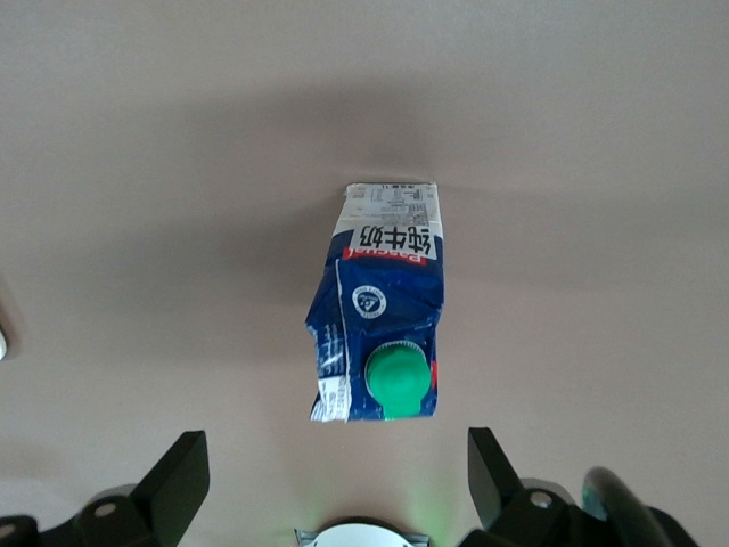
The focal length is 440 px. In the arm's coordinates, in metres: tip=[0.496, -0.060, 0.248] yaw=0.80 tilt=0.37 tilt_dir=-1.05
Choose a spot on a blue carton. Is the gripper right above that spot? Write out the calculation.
Blue carton: pixel (373, 316)
Where the gripper would land: (354, 351)
Error right in the picture ≈ 0.007 m
Error up in the picture ≈ 0.013 m
Picture right, in the arm's axes = (cos(yaw), sin(yaw)) = (cos(0.80), sin(0.80)) = (0.697, 0.717)
Picture up, in the arm's axes = (-sin(yaw), cos(yaw)) = (-0.717, 0.697)
Move = error right × picture right + error up × picture up = 0.007 × (0.697, 0.717) + 0.013 × (-0.717, 0.697) = (-0.004, 0.014) m
Goal = tip + move = (0.496, -0.060) + (-0.004, 0.014) = (0.492, -0.046) m
Length of the move = √((-0.004)² + 0.014²) = 0.015 m
Lined up (within 0.02 m)? 0.015 < 0.02, so yes
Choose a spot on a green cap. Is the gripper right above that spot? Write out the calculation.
Green cap: pixel (395, 369)
Where the gripper would land: (354, 351)
Error right in the picture ≈ 0.020 m
Error up in the picture ≈ -0.009 m
Picture right, in the arm's axes = (cos(yaw), sin(yaw)) = (cos(0.80), sin(0.80)) = (0.697, 0.717)
Picture up, in the arm's axes = (-sin(yaw), cos(yaw)) = (-0.717, 0.697)
Move = error right × picture right + error up × picture up = 0.020 × (0.697, 0.717) + (-0.009) × (-0.717, 0.697) = (0.020, 0.008) m
Goal = tip + move = (0.496, -0.060) + (0.020, 0.008) = (0.516, -0.052) m
Length of the move = √(0.020² + 0.008²) = 0.022 m
Lined up (within 0.02 m)? 0.022 ≥ 0.02, so no
